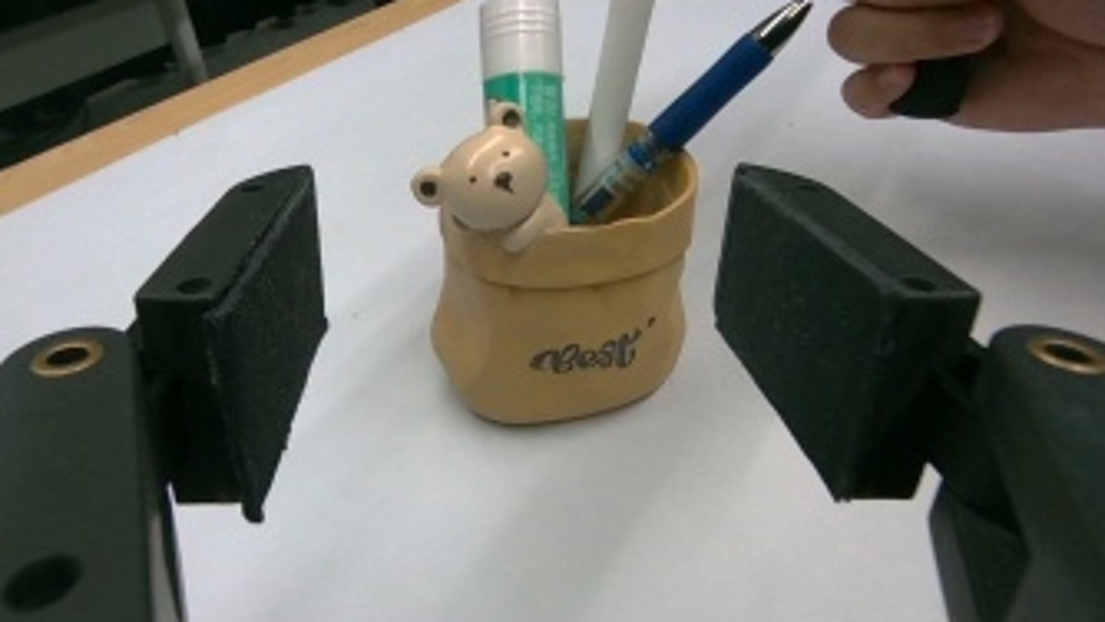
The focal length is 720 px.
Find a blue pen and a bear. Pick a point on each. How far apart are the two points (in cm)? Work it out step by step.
Blue pen: pixel (660, 143), depth: about 21.8 cm
Bear: pixel (491, 177), depth: about 18.1 cm
Difference in the image plane: about 5.4 cm
Depth difference = 21.8 - 18.1 = 3.7 cm
Total distance = sqrt(difference in the image plane^2 + depth difference^2) = sqrt(5.4^2 + 3.7^2) = 6.5 cm
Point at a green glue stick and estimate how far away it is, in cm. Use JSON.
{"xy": [517, 14], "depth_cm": 22.0}
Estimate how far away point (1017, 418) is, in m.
0.065
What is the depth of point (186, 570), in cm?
20.6
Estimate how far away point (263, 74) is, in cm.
54.9
